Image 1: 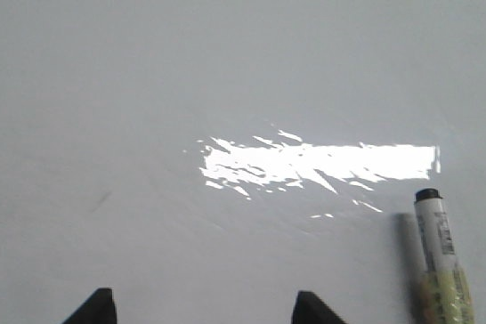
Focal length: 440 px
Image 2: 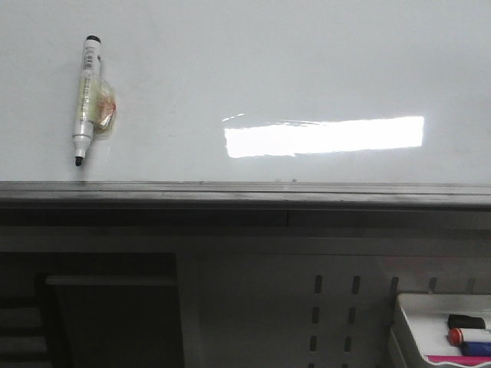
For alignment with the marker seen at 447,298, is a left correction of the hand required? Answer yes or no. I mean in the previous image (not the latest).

no

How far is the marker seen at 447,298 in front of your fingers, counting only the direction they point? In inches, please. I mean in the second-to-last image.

4.3

